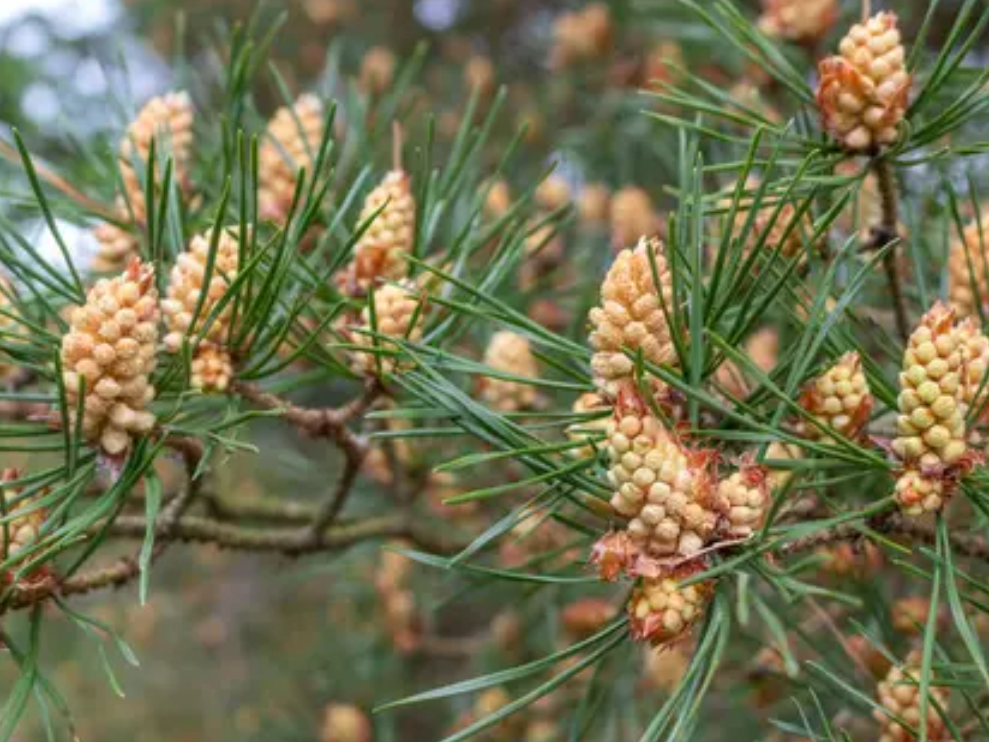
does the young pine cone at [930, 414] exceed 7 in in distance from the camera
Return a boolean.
true
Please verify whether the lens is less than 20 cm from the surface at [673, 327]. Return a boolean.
false
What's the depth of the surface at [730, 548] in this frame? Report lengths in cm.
28.7 cm
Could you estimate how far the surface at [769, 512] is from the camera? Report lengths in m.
0.281 m
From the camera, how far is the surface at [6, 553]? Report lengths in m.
0.305 m
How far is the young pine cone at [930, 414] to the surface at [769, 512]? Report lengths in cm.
2.8 cm
